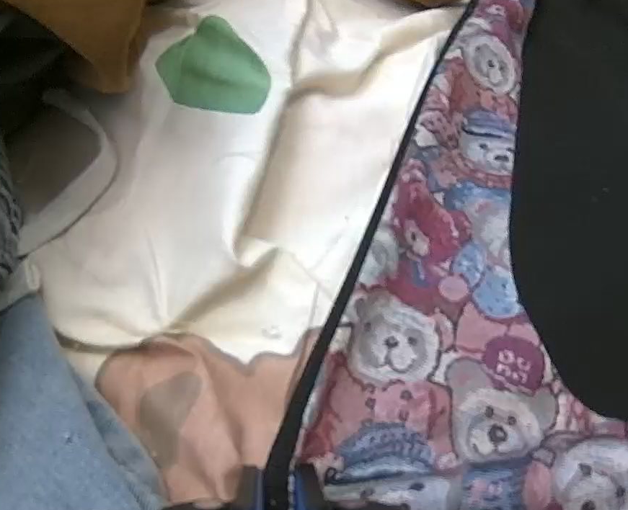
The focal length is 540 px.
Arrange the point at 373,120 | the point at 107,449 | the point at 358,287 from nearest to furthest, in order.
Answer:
the point at 107,449 → the point at 358,287 → the point at 373,120

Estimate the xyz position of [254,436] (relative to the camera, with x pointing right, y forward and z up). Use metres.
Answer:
(-0.019, 0.161, -0.057)

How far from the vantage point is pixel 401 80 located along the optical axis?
27.7cm

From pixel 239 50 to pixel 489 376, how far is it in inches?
7.20

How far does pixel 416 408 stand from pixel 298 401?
0.137 ft

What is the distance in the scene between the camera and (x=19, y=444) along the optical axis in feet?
0.446

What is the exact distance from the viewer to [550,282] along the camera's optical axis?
8.13 inches

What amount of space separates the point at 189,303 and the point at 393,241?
0.077 metres

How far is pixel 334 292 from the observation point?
194 millimetres

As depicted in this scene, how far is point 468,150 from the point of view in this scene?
0.240 m

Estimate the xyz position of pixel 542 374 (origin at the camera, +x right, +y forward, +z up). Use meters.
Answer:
(0.086, 0.183, -0.042)

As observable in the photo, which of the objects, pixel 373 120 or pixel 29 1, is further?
pixel 373 120

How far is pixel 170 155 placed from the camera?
0.219 meters

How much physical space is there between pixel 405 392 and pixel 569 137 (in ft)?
0.585

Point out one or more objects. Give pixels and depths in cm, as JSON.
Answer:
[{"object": "teddy-bear print panel", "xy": [430, 351], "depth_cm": 17.9}]

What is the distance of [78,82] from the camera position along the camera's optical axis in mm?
225

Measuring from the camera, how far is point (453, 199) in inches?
8.62

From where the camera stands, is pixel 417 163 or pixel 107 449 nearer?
pixel 107 449
